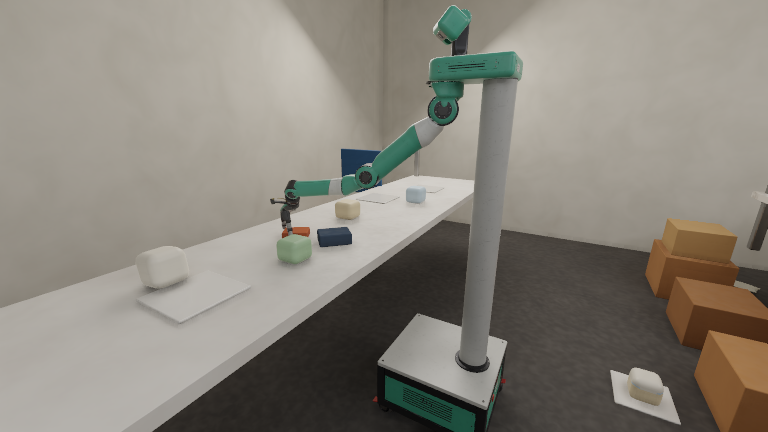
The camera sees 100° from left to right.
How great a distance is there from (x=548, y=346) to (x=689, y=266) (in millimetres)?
1455

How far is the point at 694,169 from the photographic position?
10.671ft

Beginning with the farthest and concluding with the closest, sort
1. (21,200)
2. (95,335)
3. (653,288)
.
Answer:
1. (653,288)
2. (21,200)
3. (95,335)

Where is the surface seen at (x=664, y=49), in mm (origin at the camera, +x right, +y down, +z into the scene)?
(2720, -1615, 3152)

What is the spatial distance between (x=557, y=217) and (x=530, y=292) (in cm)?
165.1

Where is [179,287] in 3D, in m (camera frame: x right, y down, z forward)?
(-0.732, 0.256, 1.163)

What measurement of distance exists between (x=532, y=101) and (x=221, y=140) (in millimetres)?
3355

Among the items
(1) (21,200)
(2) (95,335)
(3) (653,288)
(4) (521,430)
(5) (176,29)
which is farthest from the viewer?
(3) (653,288)

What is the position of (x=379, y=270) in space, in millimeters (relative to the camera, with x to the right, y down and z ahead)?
(-43, 521, 3107)

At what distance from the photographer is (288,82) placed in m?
3.168

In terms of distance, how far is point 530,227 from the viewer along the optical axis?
4.154 metres

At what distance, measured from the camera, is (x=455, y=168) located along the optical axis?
4451mm

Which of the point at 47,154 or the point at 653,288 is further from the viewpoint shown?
the point at 653,288

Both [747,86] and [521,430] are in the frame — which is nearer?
[521,430]

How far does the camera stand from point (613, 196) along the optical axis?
3639 mm

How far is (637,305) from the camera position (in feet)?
8.357

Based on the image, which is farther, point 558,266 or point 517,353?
point 558,266

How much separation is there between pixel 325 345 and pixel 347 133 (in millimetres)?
2775

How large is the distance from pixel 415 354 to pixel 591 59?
11.902 feet

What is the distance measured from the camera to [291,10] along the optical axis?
307.4cm

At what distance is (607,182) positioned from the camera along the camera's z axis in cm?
363.5

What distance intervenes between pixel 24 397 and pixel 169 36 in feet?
7.569

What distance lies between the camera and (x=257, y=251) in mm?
1519
